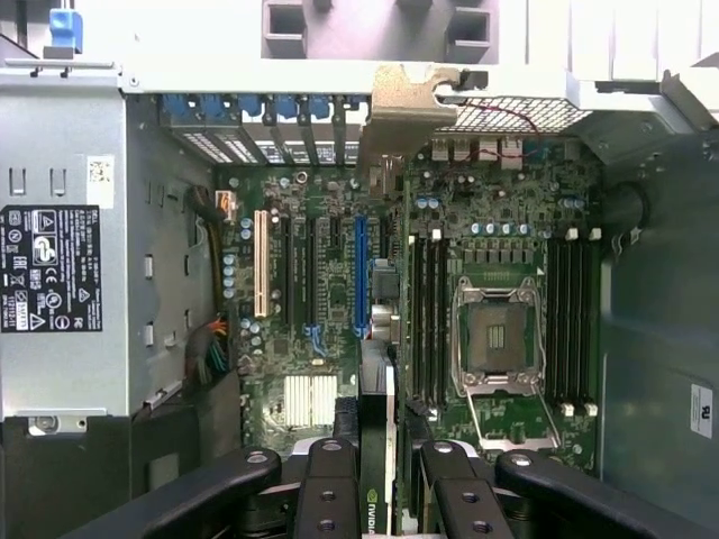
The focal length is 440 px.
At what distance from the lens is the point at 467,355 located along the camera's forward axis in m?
0.38

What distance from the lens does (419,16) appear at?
0.38 metres

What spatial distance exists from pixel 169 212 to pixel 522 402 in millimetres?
317

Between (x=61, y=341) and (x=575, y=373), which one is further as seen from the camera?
(x=575, y=373)

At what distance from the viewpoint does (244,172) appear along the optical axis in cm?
36.7

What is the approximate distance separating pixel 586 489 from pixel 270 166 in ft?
1.09

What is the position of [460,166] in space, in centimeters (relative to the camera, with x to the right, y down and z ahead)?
(8.5, -9.0, 36.9)

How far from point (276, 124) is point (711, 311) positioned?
279mm

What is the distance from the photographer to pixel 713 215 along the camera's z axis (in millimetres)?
254

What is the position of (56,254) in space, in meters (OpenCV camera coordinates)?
(-0.152, -0.010, 0.220)

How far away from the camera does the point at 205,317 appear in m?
0.34

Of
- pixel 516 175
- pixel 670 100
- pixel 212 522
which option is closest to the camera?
pixel 212 522

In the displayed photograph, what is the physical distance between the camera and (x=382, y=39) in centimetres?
38.4

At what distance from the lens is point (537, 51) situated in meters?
0.39

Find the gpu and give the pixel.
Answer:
[376,511]

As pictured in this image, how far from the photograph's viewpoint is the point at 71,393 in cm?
22.3

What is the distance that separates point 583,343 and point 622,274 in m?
0.07

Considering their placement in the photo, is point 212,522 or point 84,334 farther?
point 84,334

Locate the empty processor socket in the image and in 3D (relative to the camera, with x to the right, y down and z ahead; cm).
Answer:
(494, 338), at (11.6, 5.4, 37.6)

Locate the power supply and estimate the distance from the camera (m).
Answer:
[51,282], 0.221 m
